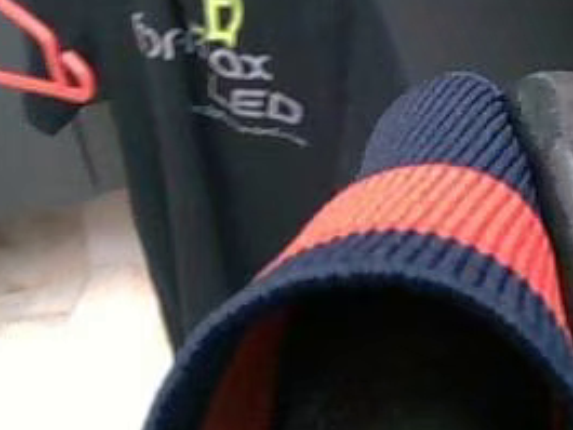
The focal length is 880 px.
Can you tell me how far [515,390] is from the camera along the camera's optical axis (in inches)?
3.36

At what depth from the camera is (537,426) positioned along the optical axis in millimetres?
85

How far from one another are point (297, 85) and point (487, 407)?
65.0 centimetres

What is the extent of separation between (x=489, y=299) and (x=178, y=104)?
2.367 ft

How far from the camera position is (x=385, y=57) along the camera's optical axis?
2.149 feet

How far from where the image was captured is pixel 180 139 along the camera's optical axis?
799 millimetres

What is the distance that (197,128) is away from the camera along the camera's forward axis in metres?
0.80

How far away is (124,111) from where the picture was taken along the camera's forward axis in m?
0.82

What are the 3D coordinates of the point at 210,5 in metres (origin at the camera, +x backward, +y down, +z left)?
(-0.723, -0.173, 0.061)

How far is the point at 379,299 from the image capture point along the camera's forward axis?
8.8cm

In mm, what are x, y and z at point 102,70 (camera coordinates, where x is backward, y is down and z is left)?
(-804, -131, 163)

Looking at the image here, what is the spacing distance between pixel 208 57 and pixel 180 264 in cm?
22.3

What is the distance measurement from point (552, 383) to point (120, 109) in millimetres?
769

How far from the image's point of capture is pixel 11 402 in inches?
53.17

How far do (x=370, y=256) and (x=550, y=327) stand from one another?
18mm

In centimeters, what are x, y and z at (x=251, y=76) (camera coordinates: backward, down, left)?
(-74.0, -11.7, 2.8)

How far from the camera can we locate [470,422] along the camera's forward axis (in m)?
0.08
